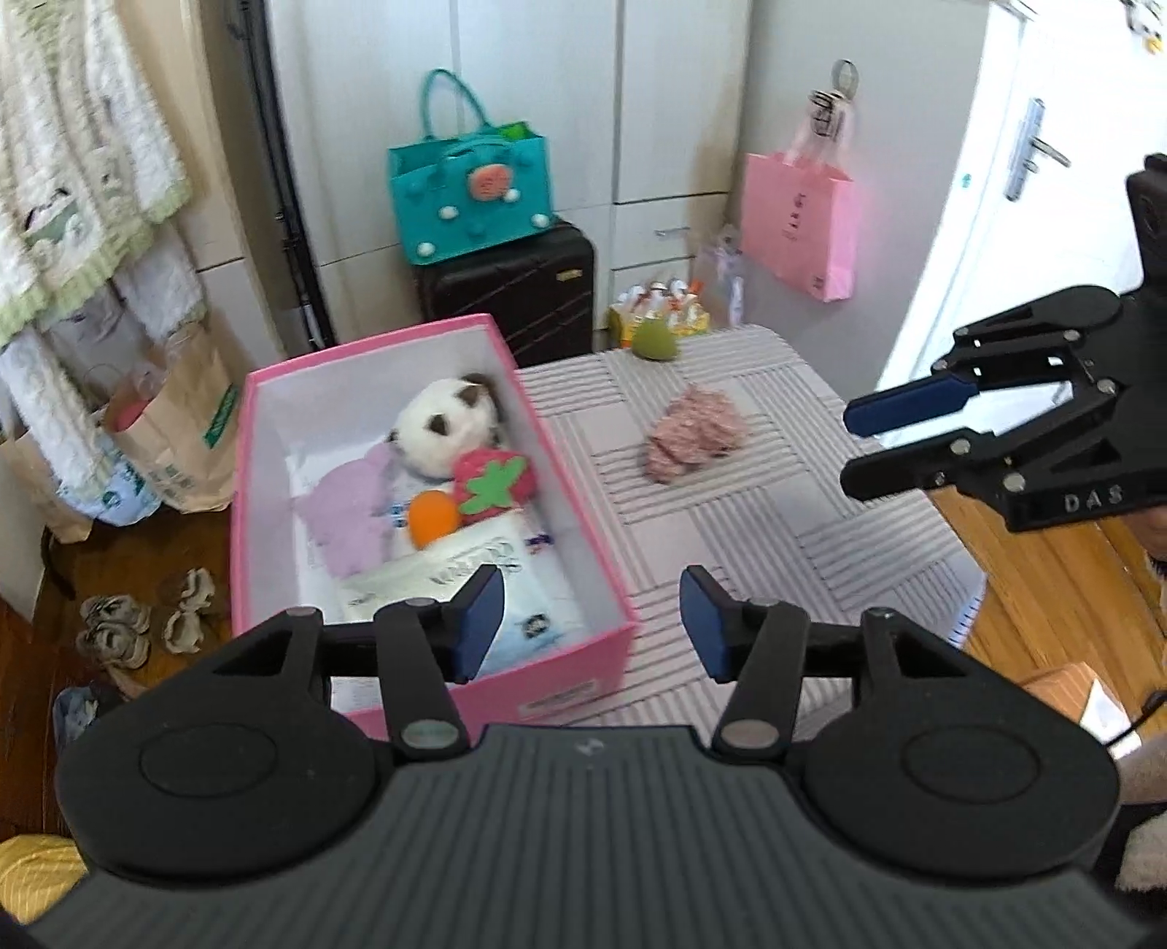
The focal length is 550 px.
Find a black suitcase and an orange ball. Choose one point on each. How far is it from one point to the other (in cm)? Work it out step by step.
Black suitcase: pixel (510, 292), depth ≈ 100.4 cm
Orange ball: pixel (432, 514), depth ≈ 36.2 cm
Offset in the image plane ≈ 34.9 cm
Depth offset = 100.4 − 36.2 = 64.2 cm
Straight-line distance = √(offset in the image plane² + depth offset²) = √(34.9² + 64.2²) = 73.1 cm
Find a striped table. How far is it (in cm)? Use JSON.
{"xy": [803, 512], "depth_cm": 43.4}
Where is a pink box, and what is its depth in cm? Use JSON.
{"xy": [583, 525], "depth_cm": 29.7}
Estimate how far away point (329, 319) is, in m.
1.06
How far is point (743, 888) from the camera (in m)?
0.04
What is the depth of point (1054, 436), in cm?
12.0
